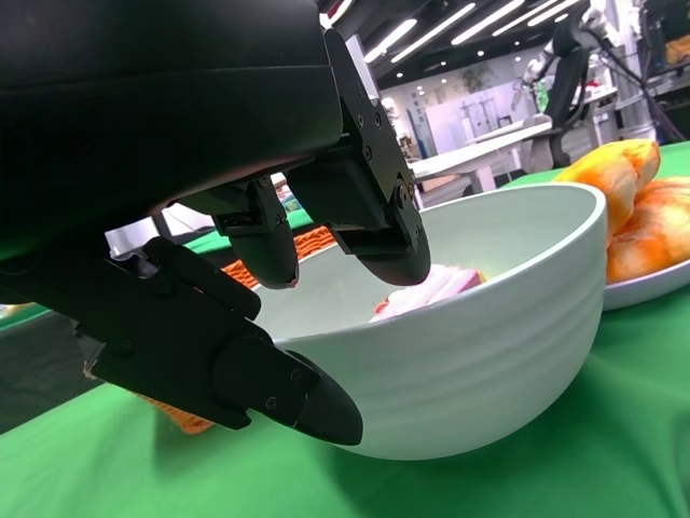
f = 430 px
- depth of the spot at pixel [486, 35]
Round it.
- 217 inches
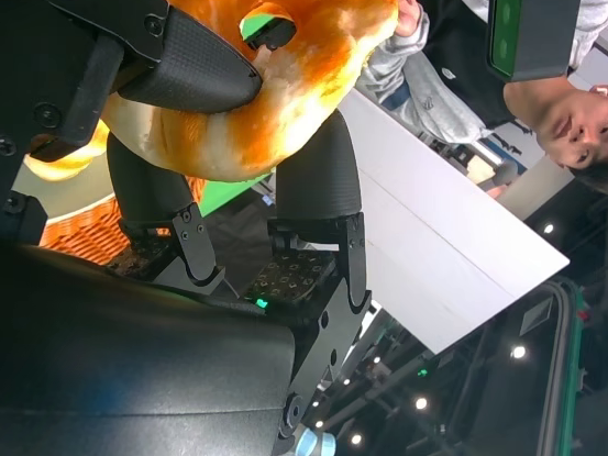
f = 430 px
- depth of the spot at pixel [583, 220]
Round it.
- 179 inches
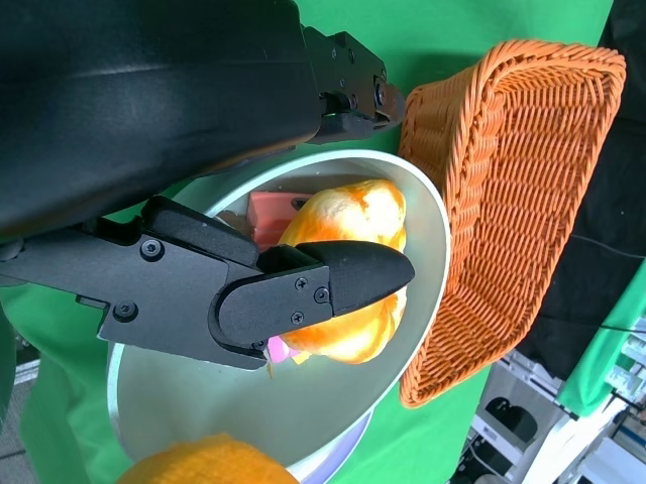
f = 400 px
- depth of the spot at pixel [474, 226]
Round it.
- 17 inches
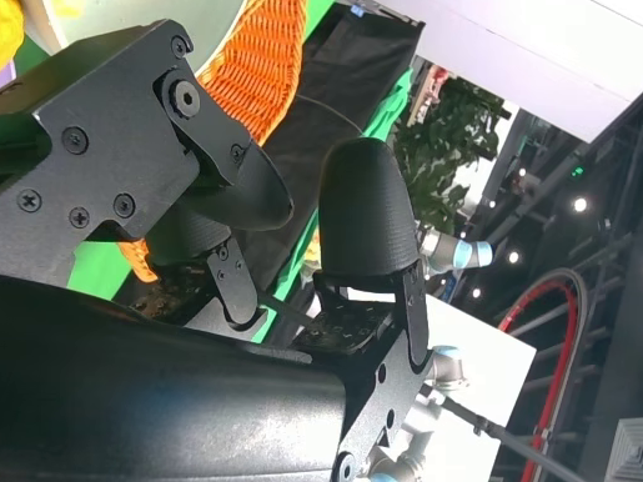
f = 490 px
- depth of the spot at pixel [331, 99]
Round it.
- 46 inches
